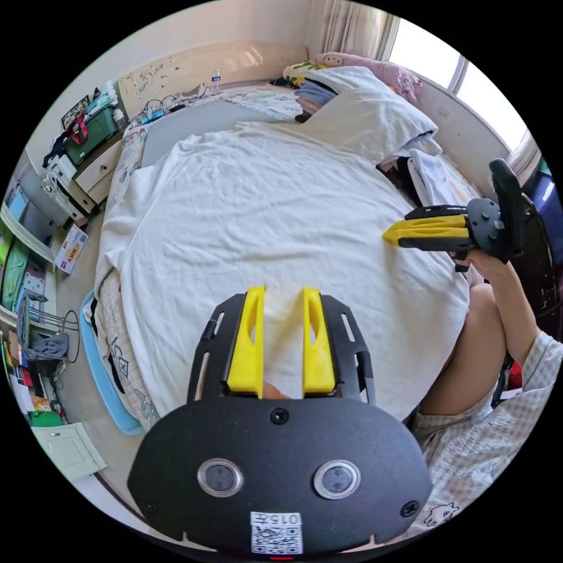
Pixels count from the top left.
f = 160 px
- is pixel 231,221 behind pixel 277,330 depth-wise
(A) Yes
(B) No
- A
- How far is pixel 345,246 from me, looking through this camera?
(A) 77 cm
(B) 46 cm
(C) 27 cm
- C
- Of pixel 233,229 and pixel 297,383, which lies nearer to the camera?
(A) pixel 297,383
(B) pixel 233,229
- A
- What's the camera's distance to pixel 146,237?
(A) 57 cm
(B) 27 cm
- B
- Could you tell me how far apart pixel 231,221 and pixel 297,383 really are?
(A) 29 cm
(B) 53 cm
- A
